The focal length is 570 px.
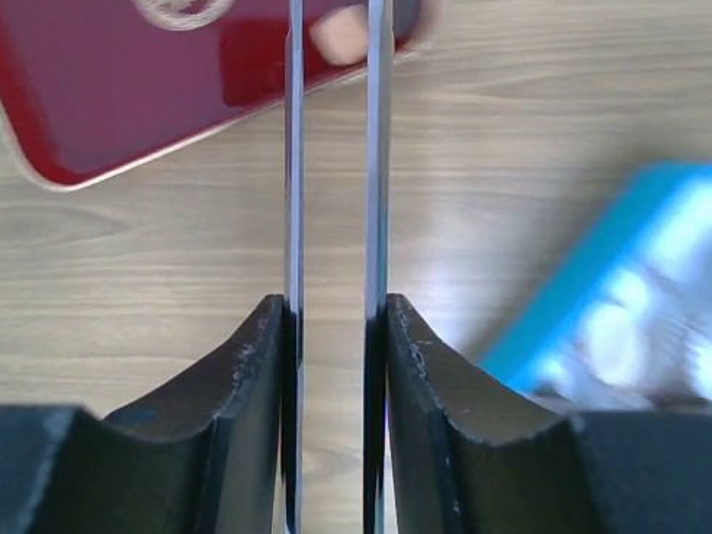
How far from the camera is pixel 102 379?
34.5 cm

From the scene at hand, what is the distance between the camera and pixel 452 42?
11.31 inches

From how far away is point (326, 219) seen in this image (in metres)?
0.312

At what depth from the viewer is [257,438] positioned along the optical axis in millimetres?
95

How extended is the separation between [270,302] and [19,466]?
0.106m

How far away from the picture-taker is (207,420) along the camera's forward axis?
7.3 centimetres

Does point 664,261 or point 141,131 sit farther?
point 141,131

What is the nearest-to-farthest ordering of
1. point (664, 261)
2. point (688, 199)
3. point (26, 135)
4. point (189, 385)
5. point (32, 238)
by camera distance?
1. point (189, 385)
2. point (688, 199)
3. point (664, 261)
4. point (26, 135)
5. point (32, 238)

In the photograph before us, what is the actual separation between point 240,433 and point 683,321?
0.889 ft

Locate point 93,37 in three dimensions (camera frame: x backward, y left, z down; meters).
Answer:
(-0.299, 0.144, -0.126)

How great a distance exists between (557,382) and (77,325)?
27.8cm

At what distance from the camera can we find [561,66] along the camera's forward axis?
0.286 meters

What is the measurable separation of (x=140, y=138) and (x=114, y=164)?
2.1 cm

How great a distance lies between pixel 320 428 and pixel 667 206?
0.717 feet

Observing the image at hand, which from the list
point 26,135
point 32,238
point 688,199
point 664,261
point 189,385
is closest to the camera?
point 189,385

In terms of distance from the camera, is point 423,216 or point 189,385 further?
point 423,216

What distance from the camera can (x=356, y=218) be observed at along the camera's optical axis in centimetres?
31.1

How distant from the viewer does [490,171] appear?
0.983 feet

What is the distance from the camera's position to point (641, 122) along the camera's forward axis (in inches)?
11.35

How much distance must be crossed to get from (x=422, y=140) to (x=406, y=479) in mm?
225

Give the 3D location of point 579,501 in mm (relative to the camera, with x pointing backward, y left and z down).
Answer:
(-37, -14, 15)

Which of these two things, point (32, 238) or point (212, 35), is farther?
point (32, 238)

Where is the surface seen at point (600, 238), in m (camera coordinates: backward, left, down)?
(-0.282, -0.121, -0.014)
